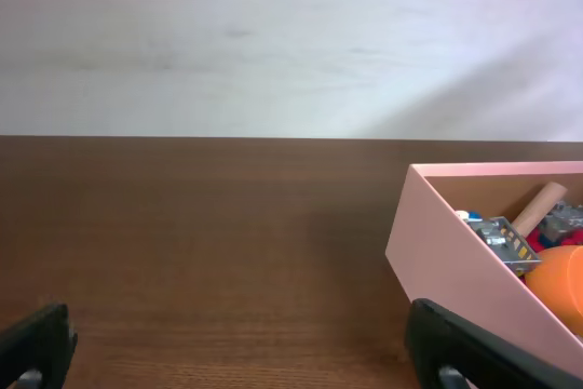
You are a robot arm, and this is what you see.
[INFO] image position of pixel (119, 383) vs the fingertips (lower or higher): Lower
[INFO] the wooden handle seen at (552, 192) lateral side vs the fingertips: Right
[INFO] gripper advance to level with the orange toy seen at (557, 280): 4 in
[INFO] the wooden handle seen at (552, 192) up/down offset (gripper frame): 2 in down
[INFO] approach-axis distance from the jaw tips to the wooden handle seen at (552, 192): 8 in
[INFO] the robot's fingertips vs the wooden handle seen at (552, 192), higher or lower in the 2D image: Lower
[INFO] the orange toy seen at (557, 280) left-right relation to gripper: Right
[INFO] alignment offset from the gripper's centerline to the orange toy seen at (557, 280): 8 in right, 3 in down
